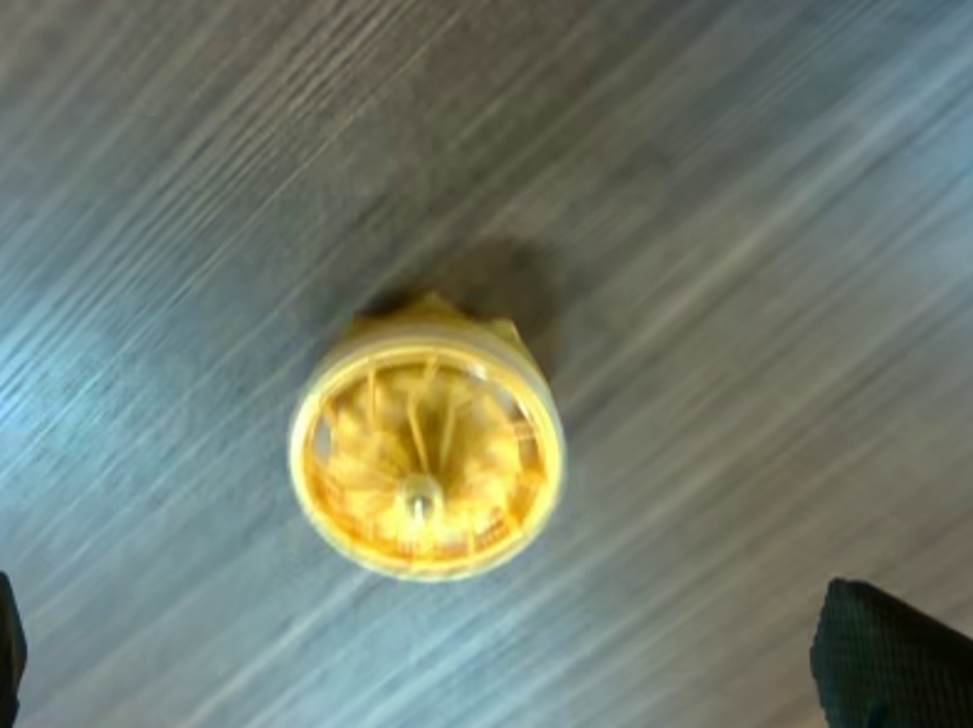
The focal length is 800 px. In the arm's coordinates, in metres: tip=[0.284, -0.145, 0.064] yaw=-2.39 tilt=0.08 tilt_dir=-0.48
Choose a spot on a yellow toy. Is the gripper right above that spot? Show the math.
Yellow toy: at (423, 433)
Spot straight below the gripper: (433, 414)
Error right in the picture ≈ -0.001 m
Error up in the picture ≈ -0.004 m
Picture right, in the arm's axes = (cos(yaw), sin(yaw)) = (cos(-2.39), sin(-2.39)) = (-0.731, -0.683)
Picture up, in the arm's axes = (-sin(yaw), cos(yaw)) = (0.683, -0.731)
Move = error right × picture right + error up × picture up = -0.001 × (-0.731, -0.683) + (-0.004) × (0.683, -0.731) = (-0.002, 0.004) m
New position = tip + move = (0.284, -0.145) + (-0.002, 0.004) = (0.282, -0.141) m
Distance to move = √((-0.002)² + 0.004²) = 0.004 m
Lined up (within 0.02 m)? 0.004 < 0.02, so yes
